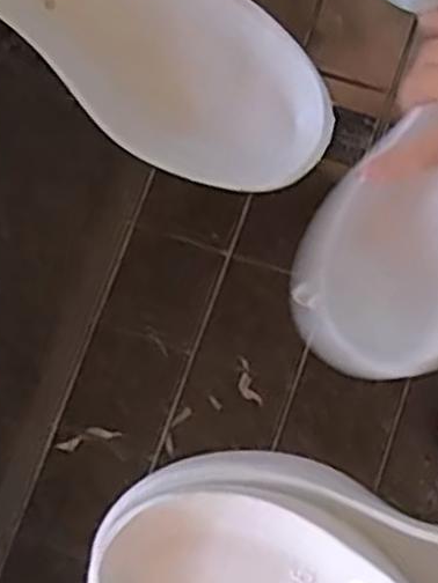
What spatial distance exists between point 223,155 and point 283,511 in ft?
0.747

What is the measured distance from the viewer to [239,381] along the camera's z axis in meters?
1.268

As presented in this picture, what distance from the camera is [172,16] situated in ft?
1.655

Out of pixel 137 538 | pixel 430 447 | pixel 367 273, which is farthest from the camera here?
pixel 430 447

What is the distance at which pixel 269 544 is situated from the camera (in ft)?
1.324

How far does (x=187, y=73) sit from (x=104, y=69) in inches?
1.94

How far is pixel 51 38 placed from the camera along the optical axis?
1.639 ft

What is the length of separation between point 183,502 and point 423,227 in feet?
0.686

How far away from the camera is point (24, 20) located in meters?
0.493

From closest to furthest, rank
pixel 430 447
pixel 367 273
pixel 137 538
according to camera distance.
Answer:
pixel 137 538, pixel 367 273, pixel 430 447

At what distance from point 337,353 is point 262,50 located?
195 mm

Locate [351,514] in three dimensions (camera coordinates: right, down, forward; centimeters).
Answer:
(6.6, 11.0, 40.6)

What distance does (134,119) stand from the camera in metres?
0.513

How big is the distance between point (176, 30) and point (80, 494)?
922 millimetres

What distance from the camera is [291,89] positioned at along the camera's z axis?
51.0cm

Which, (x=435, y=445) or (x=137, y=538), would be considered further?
(x=435, y=445)

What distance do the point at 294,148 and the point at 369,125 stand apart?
58 mm

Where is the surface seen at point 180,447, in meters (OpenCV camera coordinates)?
(-0.057, 0.236, 1.268)

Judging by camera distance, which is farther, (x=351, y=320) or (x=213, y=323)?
(x=213, y=323)

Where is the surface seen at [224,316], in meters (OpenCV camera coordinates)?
(0.009, 0.037, 1.243)

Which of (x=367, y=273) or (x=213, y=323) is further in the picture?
(x=213, y=323)

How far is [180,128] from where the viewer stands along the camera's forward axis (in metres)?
0.517

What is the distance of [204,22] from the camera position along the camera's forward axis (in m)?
0.504
